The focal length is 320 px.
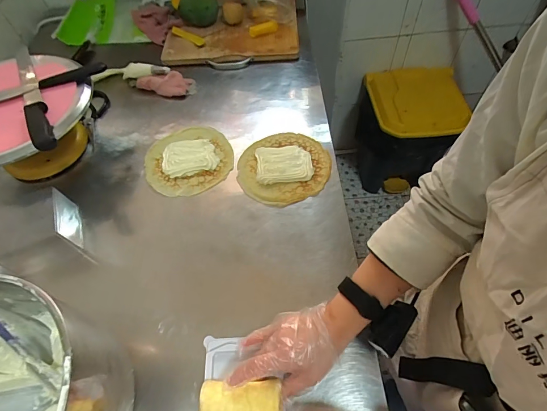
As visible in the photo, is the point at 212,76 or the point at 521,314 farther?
the point at 212,76

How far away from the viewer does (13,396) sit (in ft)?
1.379

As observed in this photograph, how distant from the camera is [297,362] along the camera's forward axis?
0.383 metres

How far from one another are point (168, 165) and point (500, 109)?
54.2cm

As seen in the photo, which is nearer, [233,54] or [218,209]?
[218,209]

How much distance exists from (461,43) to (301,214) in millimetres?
1161

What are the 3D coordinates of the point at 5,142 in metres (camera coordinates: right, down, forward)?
(-0.427, -0.100, 0.517)

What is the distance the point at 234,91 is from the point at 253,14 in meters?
0.268

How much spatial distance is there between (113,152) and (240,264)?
1.226 feet

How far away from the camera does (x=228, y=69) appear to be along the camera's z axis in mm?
809

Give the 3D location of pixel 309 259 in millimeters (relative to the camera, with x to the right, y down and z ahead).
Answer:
(60, 88, 529)

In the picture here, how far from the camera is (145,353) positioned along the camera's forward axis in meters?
0.544

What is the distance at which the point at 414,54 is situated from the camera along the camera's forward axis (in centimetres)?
126.4

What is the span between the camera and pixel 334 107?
56.51 inches

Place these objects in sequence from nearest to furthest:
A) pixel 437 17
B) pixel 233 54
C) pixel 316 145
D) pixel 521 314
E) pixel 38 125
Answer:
pixel 521 314 < pixel 38 125 < pixel 316 145 < pixel 233 54 < pixel 437 17

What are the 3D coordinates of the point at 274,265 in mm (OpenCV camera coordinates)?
(2, 100, 530)

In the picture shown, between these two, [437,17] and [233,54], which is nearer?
[233,54]

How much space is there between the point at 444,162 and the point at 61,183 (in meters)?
0.669

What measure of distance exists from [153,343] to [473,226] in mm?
517

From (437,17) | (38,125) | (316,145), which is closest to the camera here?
(38,125)

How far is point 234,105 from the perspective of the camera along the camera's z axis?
743 millimetres

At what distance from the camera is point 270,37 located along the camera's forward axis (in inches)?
33.02

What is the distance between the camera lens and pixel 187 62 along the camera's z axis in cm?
81.0
